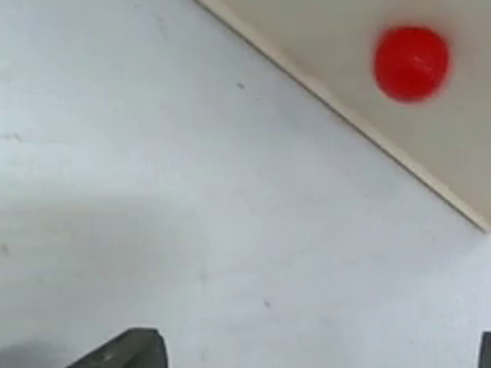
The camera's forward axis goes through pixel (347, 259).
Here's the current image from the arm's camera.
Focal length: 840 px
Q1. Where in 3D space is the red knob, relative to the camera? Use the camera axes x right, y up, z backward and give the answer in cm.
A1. (1.5, 4.7, -19.9)

